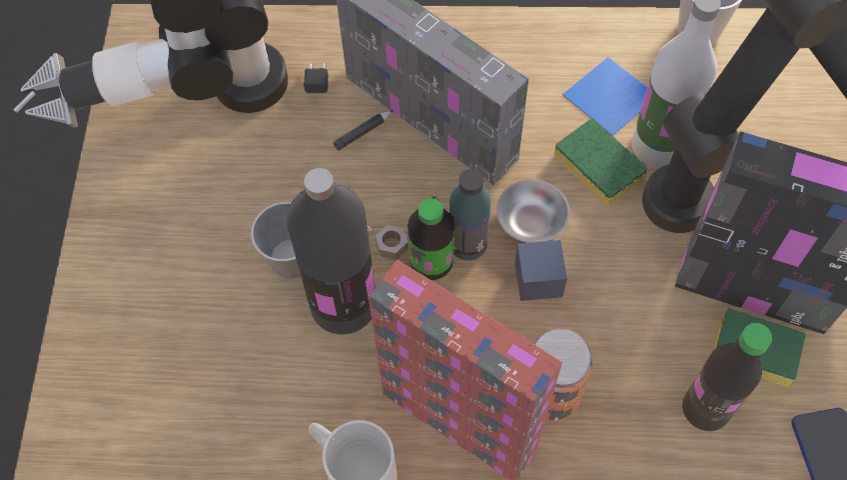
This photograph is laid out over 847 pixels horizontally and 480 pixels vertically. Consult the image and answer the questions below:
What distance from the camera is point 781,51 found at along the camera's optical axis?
1.101 meters

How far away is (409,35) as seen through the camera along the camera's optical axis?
131.2 cm

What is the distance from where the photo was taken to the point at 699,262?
4.190 ft

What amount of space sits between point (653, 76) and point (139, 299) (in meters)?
0.726

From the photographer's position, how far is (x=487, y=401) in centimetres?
105.5

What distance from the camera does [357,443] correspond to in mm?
1244

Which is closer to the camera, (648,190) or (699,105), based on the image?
(699,105)

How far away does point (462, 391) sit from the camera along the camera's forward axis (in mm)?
1080

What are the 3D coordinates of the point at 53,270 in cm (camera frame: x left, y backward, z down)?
(78.6, -218.8, 6.5)

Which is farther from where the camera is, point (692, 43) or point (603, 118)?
point (603, 118)

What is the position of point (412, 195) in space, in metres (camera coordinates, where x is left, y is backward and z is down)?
(0.016, -1.423, -0.061)

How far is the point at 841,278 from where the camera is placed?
1193mm

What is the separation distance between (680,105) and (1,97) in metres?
1.741

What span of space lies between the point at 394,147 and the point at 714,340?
0.509 m

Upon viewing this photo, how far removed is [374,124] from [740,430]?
0.639 metres

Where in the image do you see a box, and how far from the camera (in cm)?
(460, 370), 103.1 cm

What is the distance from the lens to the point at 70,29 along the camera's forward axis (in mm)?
2490

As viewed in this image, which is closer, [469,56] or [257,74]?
[469,56]
